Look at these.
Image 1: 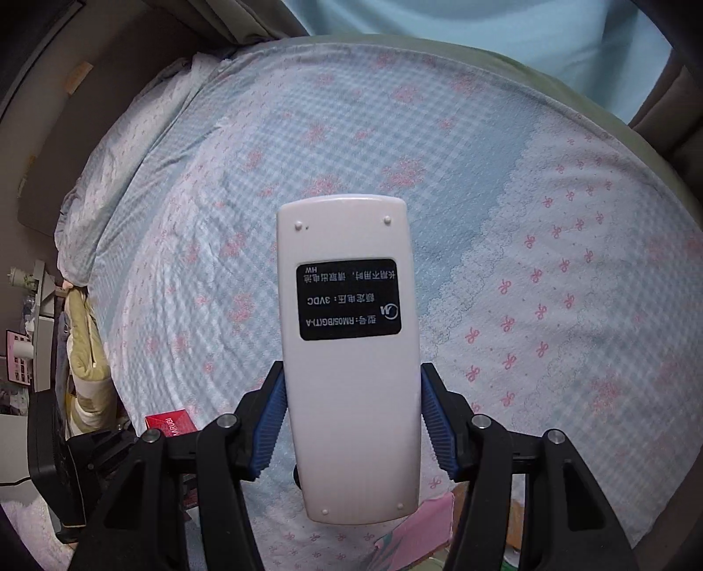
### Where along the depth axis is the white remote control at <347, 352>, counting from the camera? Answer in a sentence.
I'd estimate 98mm.

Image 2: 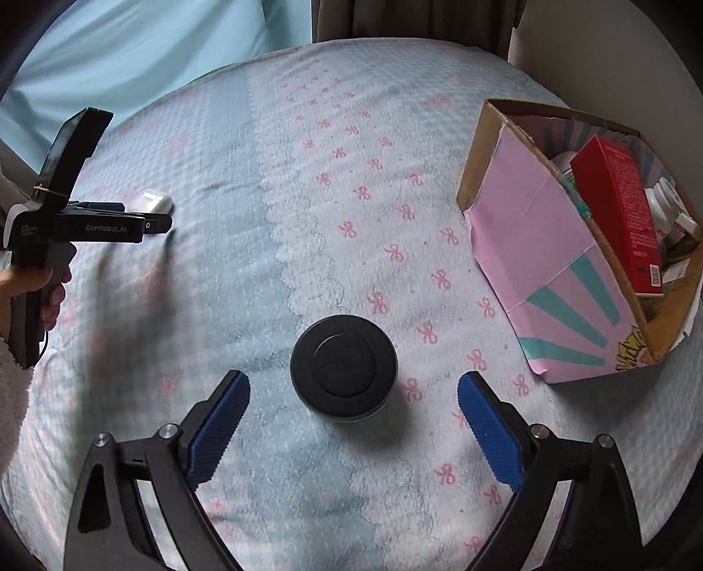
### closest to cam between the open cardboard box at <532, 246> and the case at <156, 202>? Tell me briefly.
Should be the open cardboard box.

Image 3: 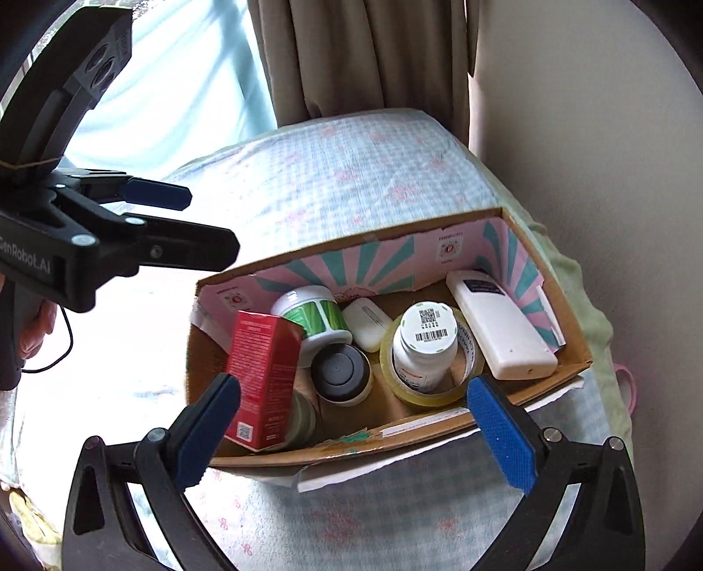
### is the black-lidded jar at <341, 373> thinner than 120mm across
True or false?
True.

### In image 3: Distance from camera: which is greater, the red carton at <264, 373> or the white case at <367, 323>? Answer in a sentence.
That's the white case.

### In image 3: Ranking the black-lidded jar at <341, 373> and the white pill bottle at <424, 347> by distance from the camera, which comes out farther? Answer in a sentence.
The black-lidded jar sits farther back.

